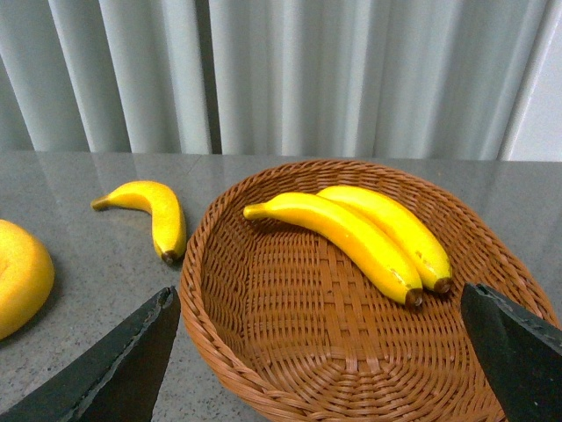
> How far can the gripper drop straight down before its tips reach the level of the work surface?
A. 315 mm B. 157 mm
B.
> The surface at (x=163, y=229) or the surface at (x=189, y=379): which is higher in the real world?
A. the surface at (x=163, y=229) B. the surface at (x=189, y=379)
A.
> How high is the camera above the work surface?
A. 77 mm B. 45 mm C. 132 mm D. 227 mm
D.
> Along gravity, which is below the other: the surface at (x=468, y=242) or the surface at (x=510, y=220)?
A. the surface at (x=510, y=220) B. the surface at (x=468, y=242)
A.
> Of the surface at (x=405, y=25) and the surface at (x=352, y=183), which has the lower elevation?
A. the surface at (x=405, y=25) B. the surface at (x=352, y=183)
B.
